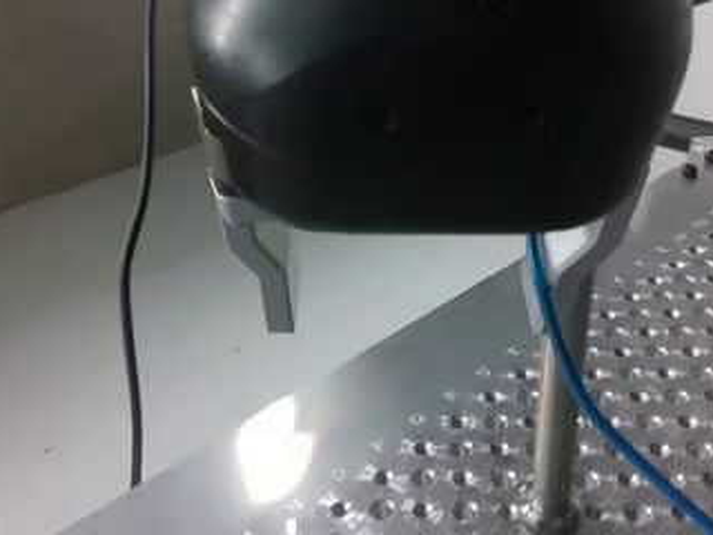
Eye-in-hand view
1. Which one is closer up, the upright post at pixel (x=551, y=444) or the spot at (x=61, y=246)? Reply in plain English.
Going with the upright post at pixel (x=551, y=444).
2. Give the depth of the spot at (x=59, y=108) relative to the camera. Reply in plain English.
Depth: 2.26 m.
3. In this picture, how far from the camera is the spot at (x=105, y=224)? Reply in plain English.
Roughly 2.06 m.
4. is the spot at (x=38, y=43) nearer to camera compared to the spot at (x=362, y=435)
no
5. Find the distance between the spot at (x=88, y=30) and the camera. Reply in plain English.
Approximately 2.24 m.
